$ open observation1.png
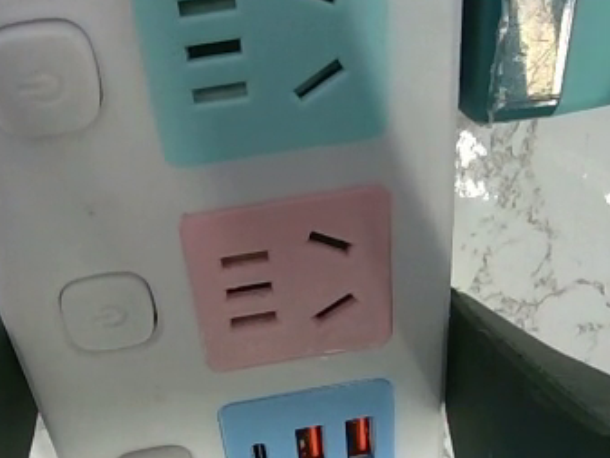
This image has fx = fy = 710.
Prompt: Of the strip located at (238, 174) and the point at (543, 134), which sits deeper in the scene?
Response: My answer is the point at (543, 134).

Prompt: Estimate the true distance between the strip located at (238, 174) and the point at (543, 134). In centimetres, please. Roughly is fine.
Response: It comes to 11 cm.

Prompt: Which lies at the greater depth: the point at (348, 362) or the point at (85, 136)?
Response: Probably the point at (348, 362).

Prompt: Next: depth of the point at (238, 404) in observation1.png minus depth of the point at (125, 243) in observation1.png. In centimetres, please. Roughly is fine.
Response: I'd say 2 cm.

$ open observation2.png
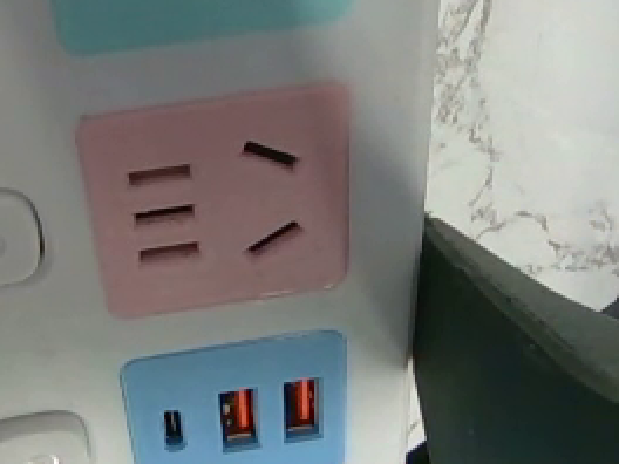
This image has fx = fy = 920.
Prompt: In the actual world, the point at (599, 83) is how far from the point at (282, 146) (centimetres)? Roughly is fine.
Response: Best guess: 15 cm.

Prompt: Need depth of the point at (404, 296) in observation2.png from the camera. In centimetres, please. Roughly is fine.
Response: Maybe 14 cm.

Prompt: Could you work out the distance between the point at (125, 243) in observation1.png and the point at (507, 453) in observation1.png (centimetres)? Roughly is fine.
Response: About 7 cm apart.

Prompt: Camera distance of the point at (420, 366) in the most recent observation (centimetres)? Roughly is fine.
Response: Roughly 15 cm from the viewpoint.

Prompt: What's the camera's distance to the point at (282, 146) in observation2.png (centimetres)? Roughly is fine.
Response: Close to 11 cm.

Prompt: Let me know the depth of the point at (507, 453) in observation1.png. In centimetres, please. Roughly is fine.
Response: It's about 11 cm away.

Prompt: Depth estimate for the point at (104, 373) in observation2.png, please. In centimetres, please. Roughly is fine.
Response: Maybe 13 cm.

